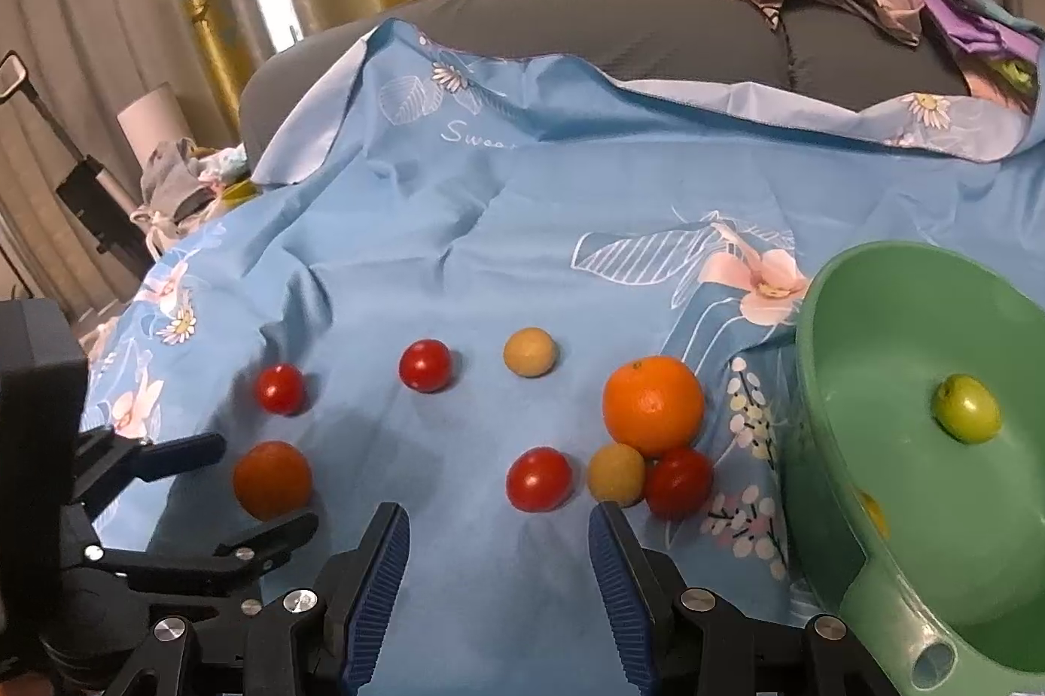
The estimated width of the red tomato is 2.8 centimeters.
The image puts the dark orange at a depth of 19.8 centimeters.
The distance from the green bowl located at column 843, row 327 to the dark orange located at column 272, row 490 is 28.1 centimeters.
